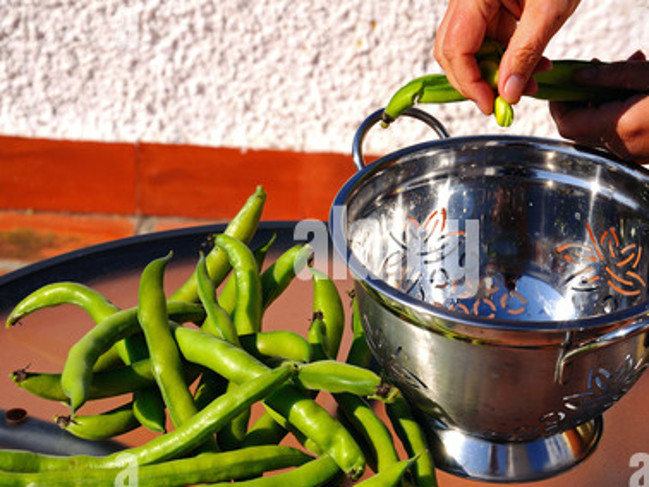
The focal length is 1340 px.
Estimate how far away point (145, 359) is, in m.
0.787
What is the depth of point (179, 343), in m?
0.783
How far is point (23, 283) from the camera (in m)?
0.894
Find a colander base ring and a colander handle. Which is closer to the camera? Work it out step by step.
Colander base ring: pixel (510, 453), depth ≈ 78.0 cm
Colander handle: pixel (627, 333), depth ≈ 68.6 cm
Compare the depths: 68.6 < 78.0
Closer: colander handle
